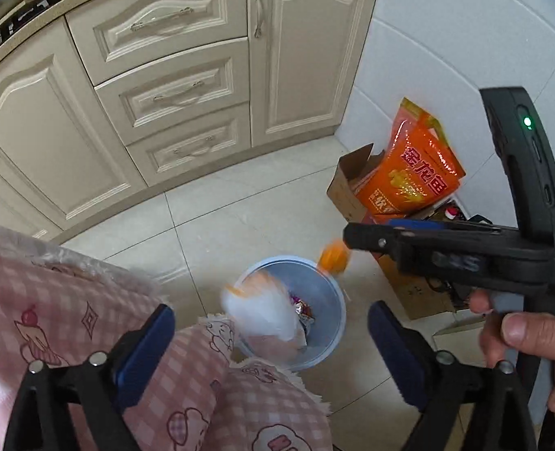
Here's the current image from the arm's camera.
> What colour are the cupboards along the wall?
The cupboards are cream.
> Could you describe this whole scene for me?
A black hand-held gripper is held over a round bin on a pale tiled floor, with a blurry whitish item and a small orange one above the bin. A patterned cloth hangs at the left, and panelled cupboards and drawers line the wall behind. In the corner, a cardboard box holds a brightly coloured packet and other things.
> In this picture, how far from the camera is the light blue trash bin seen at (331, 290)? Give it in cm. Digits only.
54
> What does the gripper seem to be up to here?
Dropping something into a bin
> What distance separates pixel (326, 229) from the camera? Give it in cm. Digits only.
88
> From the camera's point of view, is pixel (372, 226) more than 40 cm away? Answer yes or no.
No.
